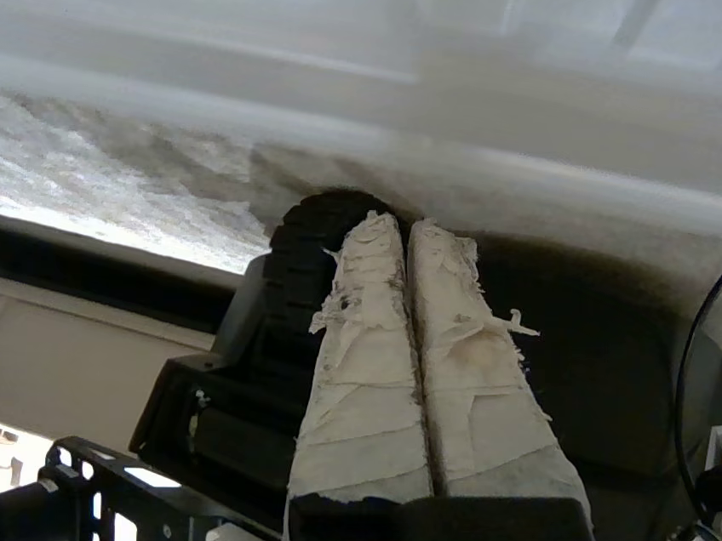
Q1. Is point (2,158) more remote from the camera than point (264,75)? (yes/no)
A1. yes

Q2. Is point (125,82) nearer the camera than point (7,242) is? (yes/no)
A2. yes

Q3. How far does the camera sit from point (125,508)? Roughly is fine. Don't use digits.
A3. fifty-four centimetres

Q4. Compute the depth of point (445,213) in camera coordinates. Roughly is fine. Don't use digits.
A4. forty-one centimetres

